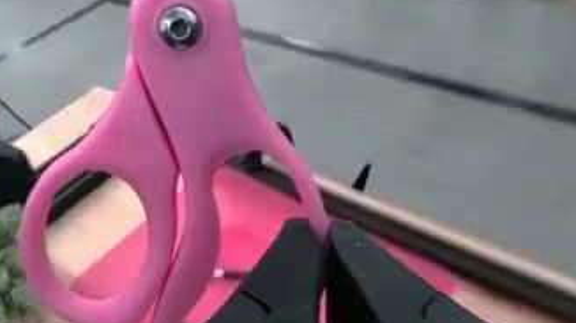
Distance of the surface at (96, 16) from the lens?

~323 cm.

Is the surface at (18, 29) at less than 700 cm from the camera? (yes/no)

Yes.

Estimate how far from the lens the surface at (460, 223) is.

~165 cm.

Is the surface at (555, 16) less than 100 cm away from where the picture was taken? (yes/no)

No.

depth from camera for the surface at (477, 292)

~49 cm.

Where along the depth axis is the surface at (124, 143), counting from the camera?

~10 cm.

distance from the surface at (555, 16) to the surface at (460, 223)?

~131 cm.

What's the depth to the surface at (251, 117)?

~10 cm.

